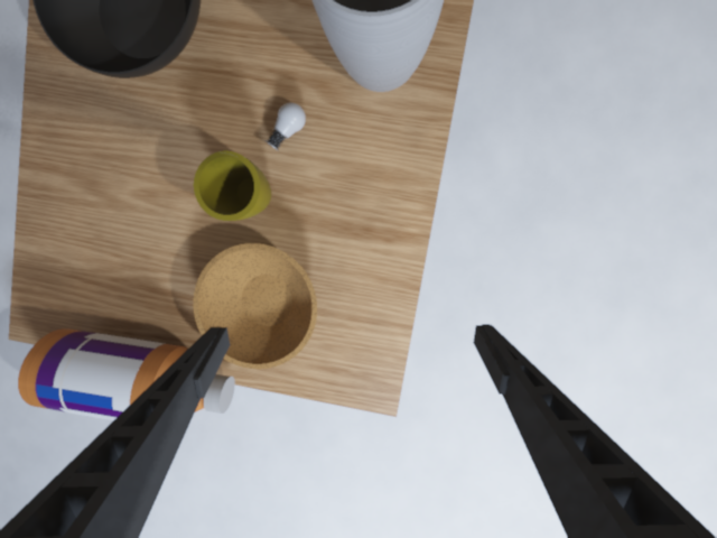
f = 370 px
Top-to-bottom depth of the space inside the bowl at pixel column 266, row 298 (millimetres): 30 mm
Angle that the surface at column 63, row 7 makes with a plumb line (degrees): 38°
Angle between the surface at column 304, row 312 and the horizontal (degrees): 50°
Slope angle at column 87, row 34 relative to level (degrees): 37°
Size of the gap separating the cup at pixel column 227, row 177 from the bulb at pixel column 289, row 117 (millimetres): 22 mm
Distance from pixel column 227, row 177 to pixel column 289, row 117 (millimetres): 71 mm
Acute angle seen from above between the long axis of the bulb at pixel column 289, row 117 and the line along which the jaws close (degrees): 52°
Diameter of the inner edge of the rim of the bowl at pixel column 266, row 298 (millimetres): 95 mm
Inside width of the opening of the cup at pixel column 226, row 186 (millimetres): 43 mm
